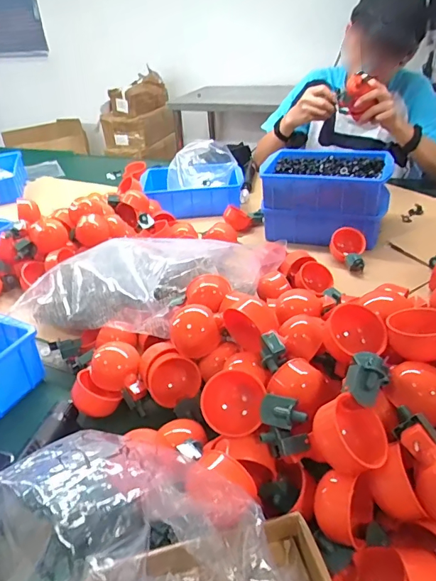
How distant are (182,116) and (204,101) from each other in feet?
0.468

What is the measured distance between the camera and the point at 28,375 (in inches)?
23.81

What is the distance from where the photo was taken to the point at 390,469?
0.367 m

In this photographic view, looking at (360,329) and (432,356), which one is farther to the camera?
(360,329)

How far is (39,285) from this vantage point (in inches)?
26.63

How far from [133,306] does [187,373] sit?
173 mm

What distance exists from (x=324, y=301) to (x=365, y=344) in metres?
0.154

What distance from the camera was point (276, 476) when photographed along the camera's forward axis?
42.8cm

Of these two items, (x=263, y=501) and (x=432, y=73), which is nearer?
(x=263, y=501)

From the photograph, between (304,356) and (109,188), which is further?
(109,188)

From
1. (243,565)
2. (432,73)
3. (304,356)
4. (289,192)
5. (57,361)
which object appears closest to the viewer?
(243,565)

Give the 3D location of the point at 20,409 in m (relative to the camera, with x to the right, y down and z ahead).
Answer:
(-0.280, 0.168, 0.629)

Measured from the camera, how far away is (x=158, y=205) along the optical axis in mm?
1046

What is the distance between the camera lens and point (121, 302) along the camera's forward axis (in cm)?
68.9

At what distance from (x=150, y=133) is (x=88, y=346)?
212.7 centimetres

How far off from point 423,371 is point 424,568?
0.161m

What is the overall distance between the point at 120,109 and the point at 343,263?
2.063 m

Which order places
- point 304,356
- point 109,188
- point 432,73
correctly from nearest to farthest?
1. point 304,356
2. point 109,188
3. point 432,73

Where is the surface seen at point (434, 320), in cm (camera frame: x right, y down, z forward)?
(22.5, 3.1, 46.4)

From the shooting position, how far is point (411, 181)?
122.8 centimetres

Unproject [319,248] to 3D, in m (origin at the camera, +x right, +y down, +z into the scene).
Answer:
(0.203, -0.083, 0.885)

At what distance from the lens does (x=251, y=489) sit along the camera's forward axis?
1.288 feet

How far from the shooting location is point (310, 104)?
1026 millimetres
